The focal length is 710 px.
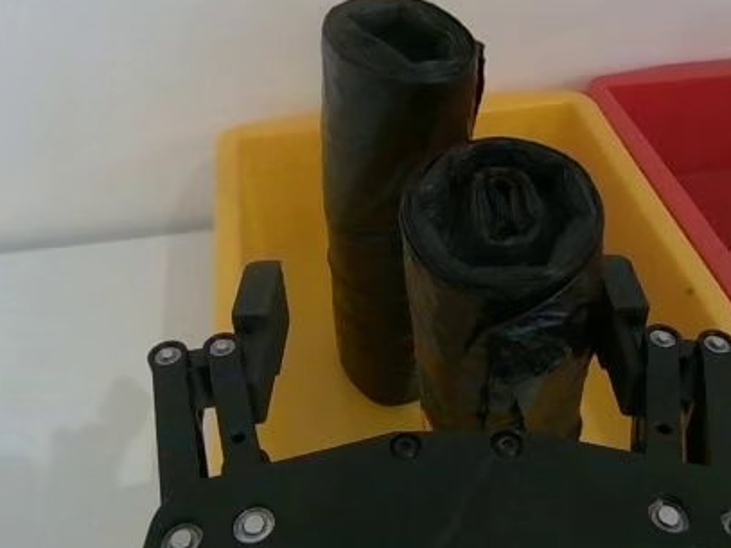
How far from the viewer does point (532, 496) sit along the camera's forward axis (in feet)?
0.349

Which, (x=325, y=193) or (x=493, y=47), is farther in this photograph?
(x=493, y=47)

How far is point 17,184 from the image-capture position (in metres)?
0.382

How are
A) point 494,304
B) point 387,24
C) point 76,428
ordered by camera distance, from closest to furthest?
point 494,304
point 387,24
point 76,428

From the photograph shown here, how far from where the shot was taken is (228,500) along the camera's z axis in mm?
111

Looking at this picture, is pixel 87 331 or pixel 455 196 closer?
pixel 455 196

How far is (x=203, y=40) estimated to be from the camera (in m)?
0.335

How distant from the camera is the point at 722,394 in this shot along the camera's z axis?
0.137m

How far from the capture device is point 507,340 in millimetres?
155

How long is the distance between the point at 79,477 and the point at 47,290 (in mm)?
114

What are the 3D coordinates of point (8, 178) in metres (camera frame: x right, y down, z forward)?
(-0.186, -0.050, 0.379)

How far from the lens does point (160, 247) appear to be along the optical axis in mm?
396

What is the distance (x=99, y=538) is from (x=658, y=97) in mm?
340

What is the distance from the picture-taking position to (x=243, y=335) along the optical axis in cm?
16.1

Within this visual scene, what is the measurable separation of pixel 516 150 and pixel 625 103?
23.9cm

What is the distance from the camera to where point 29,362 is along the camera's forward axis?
34.3cm

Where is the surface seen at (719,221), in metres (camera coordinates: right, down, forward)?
(0.202, -0.030, 0.387)

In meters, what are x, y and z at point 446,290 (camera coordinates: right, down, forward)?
(0.018, 0.003, 0.153)

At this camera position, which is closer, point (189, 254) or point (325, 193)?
point (325, 193)

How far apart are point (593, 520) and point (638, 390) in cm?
4.9

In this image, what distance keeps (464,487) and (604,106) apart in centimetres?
29.3

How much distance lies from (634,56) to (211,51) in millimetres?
224

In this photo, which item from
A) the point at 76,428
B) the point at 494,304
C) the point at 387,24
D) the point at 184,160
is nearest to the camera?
the point at 494,304
